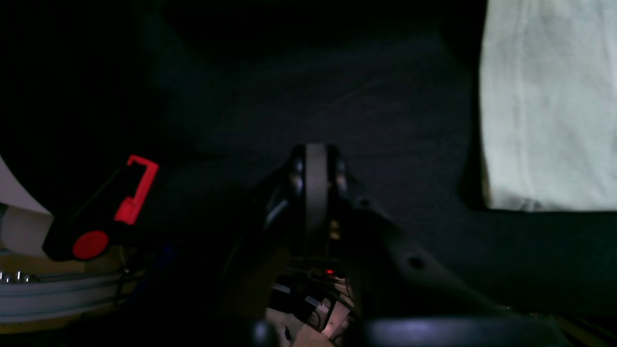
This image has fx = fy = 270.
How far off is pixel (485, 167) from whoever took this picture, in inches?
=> 5.5 inches
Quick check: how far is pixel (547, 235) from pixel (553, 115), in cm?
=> 6.1 centimetres
